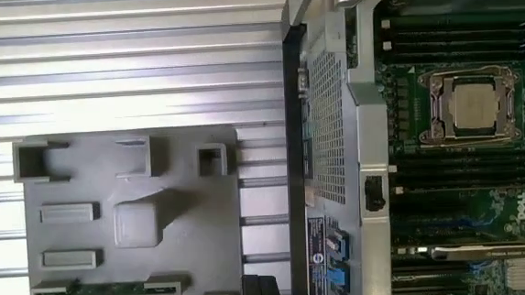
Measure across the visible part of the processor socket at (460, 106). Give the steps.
Real span ≈ 8.1 cm
Edges: (430, 109), (513, 103)
Span in the image = √((513 - 430)² + (109 - 103)²) = 83 px
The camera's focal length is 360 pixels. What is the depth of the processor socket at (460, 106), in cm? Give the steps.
Distance from the camera = focal length · real span / span in the image = 360 · 8.1 / 83 = 35.1 cm
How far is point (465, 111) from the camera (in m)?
0.345
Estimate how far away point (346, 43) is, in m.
0.216
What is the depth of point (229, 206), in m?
0.368
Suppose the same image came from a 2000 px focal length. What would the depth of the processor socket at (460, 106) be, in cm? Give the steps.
Distance from the camera = focal length · real span / span in the image = 2000 · 8.1 / 83 = 195.2 cm
